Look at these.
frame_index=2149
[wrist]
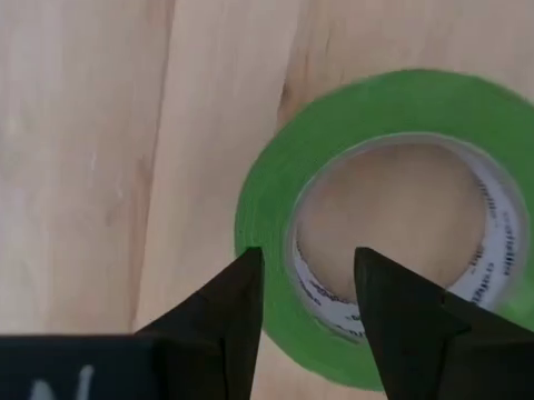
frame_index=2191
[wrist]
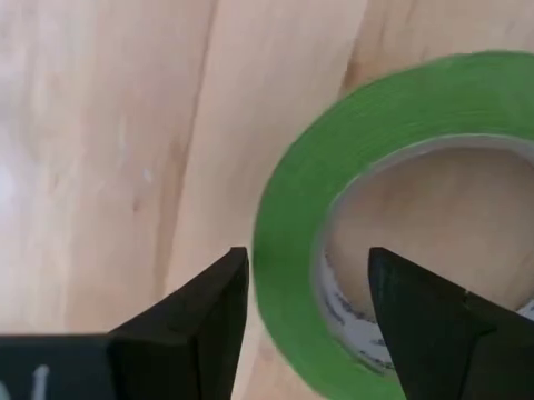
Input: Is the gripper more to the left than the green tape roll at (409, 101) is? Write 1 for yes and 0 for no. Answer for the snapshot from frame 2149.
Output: 1
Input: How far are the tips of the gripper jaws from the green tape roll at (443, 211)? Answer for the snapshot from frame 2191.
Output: The fingertips are 52 millimetres from the green tape roll at (443, 211).
